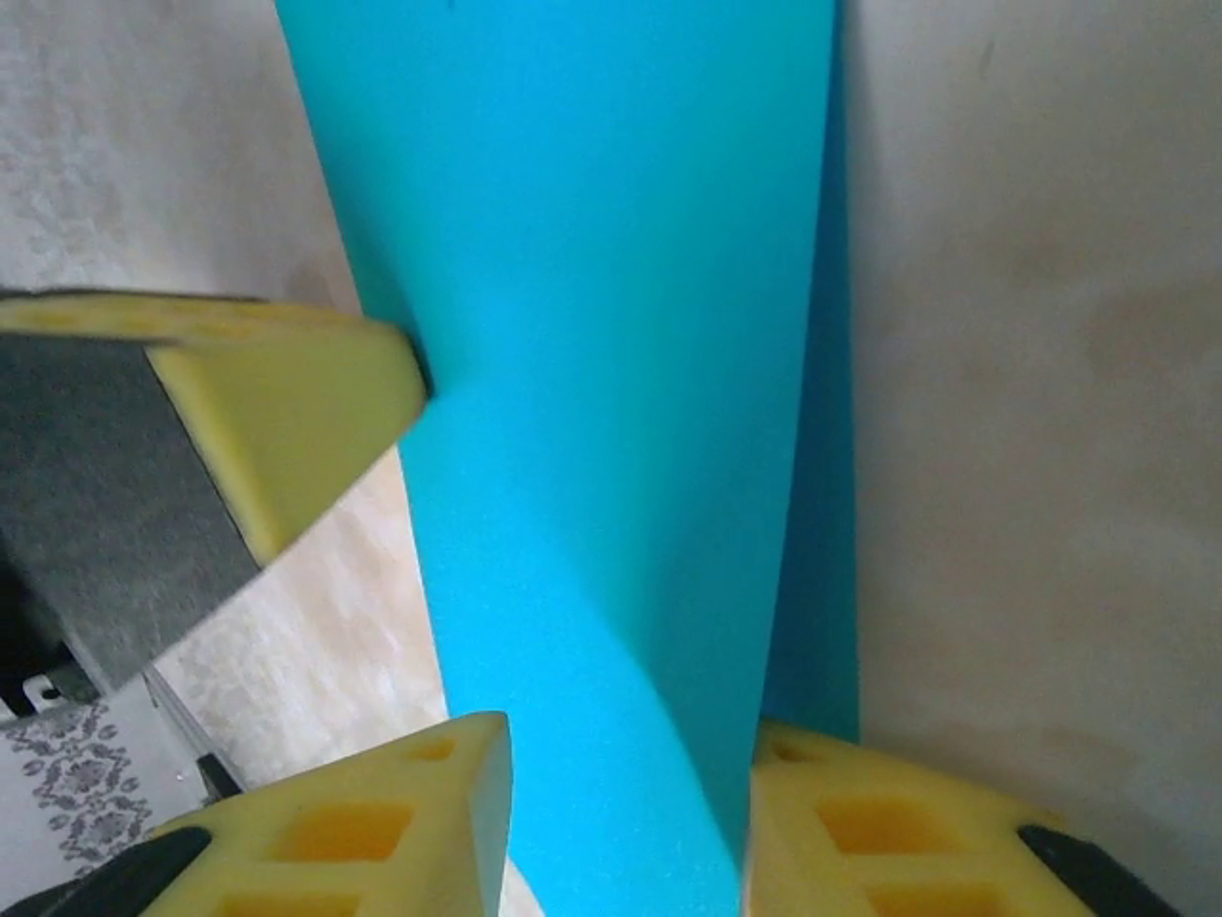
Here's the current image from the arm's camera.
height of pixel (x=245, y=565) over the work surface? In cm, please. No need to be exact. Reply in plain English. It's 4 cm up.
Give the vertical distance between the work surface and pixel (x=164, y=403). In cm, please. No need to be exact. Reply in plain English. It's 4 cm up.
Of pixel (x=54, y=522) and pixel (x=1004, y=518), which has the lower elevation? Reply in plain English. Pixel (x=1004, y=518) is lower.
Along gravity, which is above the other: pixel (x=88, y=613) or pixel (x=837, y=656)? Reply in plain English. It's pixel (x=88, y=613).
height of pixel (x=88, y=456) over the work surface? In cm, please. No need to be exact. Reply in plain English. It's 5 cm up.
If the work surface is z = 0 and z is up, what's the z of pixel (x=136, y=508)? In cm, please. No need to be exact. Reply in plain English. It's 5 cm up.
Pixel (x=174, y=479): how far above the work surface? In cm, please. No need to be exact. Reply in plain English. It's 4 cm up.
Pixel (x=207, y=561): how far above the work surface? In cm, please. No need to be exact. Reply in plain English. Its height is 4 cm.
